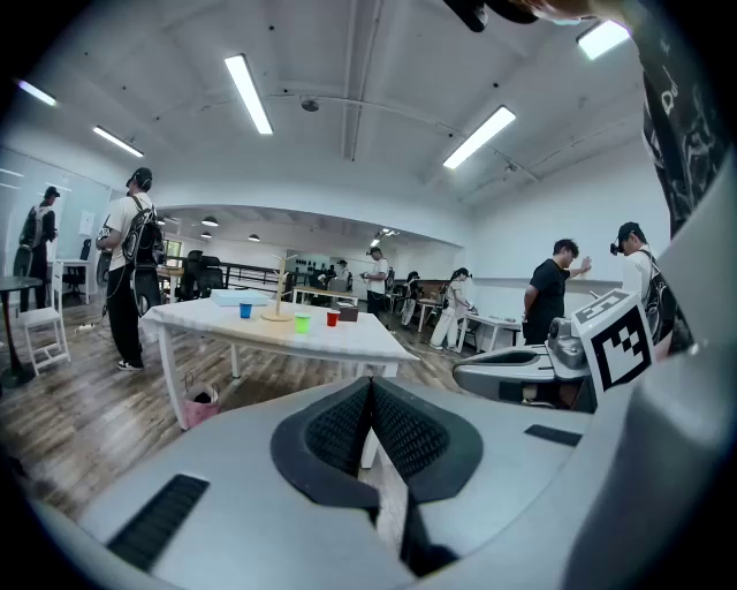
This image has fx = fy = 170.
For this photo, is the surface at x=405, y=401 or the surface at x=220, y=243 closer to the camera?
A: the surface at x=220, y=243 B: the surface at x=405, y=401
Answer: B
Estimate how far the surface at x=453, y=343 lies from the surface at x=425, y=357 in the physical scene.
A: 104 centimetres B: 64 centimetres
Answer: A
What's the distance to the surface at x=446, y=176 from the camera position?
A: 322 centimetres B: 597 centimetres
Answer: A
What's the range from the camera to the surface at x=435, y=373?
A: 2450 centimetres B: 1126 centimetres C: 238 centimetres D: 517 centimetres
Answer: C
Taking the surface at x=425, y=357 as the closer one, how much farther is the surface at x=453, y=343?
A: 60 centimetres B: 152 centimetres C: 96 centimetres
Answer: A
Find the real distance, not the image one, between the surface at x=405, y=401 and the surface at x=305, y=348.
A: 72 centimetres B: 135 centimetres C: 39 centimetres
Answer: A
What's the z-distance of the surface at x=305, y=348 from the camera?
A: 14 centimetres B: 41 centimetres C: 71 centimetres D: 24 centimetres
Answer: C
